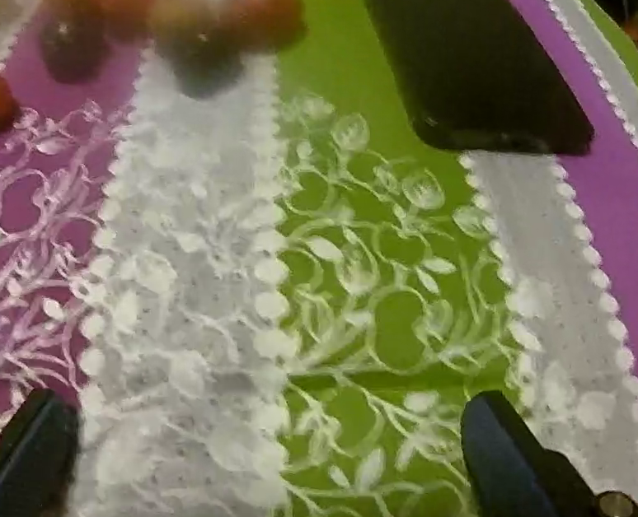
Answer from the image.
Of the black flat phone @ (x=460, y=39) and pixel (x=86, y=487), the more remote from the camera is the black flat phone @ (x=460, y=39).
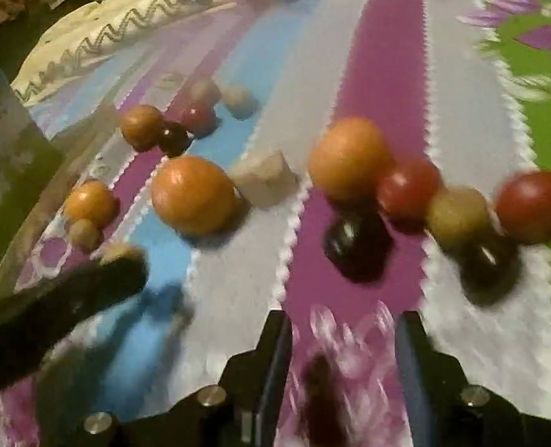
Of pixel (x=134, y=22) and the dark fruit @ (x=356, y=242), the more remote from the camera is pixel (x=134, y=22).
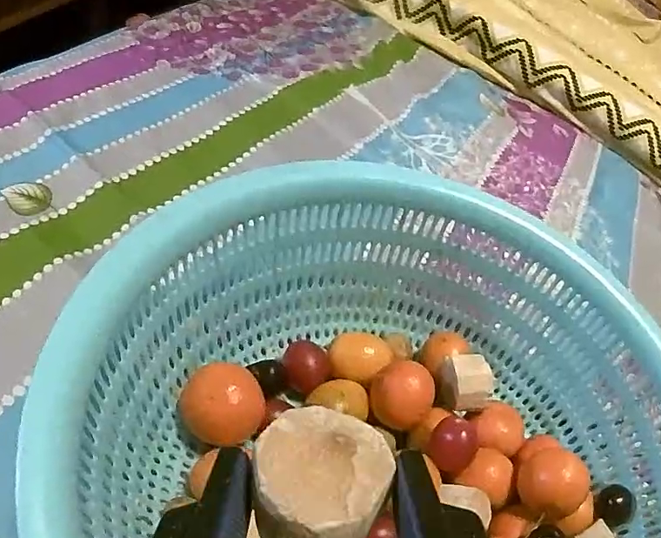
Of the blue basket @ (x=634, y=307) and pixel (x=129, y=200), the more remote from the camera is pixel (x=129, y=200).
